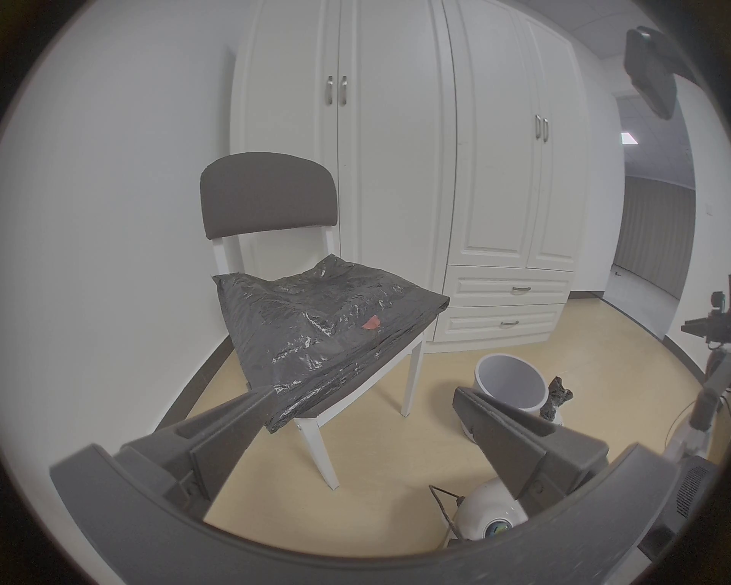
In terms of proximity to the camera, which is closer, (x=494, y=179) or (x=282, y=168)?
(x=282, y=168)

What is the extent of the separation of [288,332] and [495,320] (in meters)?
0.927

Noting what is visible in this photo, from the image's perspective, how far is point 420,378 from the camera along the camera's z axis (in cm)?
77.4

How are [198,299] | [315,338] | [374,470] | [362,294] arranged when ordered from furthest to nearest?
[198,299]
[374,470]
[362,294]
[315,338]

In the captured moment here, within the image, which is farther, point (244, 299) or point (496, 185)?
point (496, 185)

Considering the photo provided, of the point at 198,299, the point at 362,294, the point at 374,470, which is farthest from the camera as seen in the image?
the point at 198,299

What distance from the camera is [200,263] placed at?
0.703 meters

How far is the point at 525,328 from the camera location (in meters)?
0.852

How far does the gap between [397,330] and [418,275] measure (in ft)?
1.490

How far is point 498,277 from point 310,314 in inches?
31.30

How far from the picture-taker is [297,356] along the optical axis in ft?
0.753

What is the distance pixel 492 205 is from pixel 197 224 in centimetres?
119.9

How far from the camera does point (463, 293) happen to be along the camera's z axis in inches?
30.26

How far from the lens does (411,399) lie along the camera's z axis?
22.77 inches

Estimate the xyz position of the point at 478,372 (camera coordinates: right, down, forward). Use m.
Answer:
(0.321, 0.226, 0.489)

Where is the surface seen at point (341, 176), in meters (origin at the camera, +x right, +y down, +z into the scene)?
(-0.075, -0.381, 0.588)

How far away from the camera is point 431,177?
586mm

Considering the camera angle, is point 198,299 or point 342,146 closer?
point 342,146

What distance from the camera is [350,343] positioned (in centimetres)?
27.7

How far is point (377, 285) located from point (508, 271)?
0.666 meters

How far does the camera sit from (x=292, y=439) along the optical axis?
520 mm

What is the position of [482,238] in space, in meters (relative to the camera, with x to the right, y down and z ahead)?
(0.450, -0.208, 0.672)

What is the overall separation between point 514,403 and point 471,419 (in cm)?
70.3
